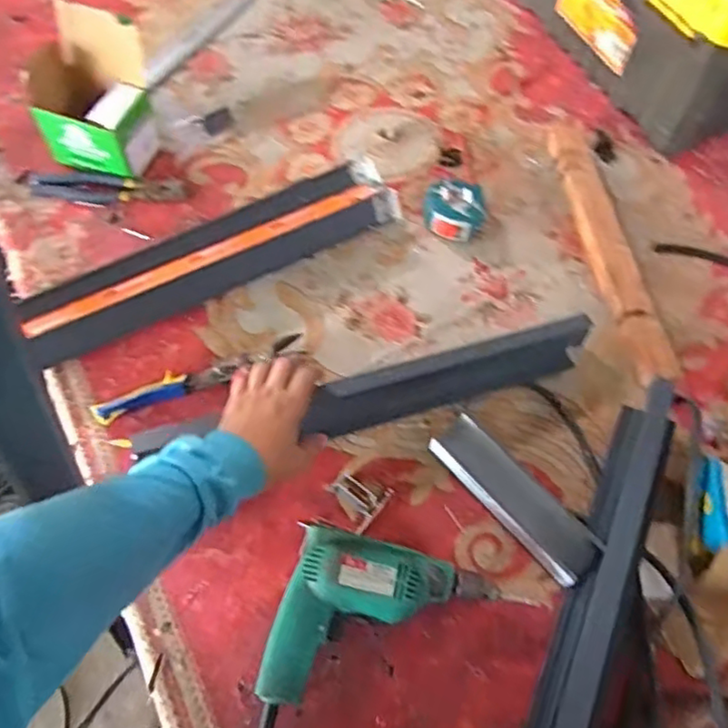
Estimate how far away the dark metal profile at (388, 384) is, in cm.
69.4
